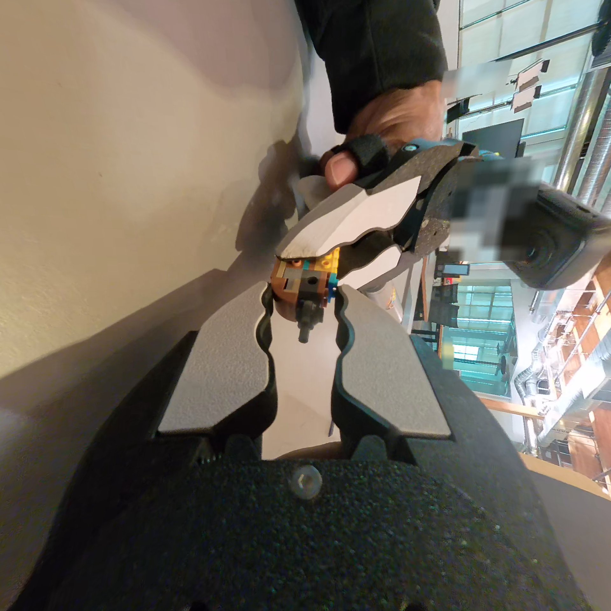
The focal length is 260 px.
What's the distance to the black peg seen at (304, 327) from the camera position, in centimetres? about 12.5 cm
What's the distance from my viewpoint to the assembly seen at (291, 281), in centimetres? about 13.3 cm
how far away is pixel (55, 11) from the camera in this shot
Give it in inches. about 3.3 in
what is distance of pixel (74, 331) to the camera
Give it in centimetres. about 9.1 cm
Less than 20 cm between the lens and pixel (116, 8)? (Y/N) Y
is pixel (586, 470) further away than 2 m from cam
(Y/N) Y
